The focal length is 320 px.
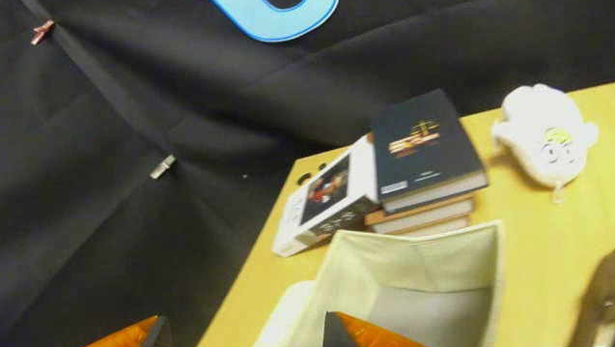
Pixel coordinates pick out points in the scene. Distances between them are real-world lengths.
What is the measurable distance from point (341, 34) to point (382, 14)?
0.119 meters

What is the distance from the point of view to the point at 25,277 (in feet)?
1.772

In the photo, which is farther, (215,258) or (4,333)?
(215,258)

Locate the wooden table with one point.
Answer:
(548, 267)

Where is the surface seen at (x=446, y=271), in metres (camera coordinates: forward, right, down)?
(0.332, 0.168, 0.125)

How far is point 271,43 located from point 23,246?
0.912m

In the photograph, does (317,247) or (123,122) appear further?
(123,122)

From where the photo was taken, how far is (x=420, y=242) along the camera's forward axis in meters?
0.313

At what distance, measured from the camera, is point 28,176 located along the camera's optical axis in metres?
0.628

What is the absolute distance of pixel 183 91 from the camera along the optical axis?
2.939ft

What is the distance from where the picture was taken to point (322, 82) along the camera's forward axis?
80.0cm

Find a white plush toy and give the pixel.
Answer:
(545, 134)

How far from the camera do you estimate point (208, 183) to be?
1077 mm

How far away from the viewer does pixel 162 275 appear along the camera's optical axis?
87.5 centimetres

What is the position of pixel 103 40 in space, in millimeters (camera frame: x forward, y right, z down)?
(780, -623, -514)

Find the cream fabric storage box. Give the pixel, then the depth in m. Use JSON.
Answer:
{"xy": [394, 296], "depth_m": 0.403}

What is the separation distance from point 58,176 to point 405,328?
0.943 meters

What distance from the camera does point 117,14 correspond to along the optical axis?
0.724 m

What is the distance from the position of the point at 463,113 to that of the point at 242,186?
764 mm

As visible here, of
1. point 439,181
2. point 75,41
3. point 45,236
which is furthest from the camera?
point 75,41
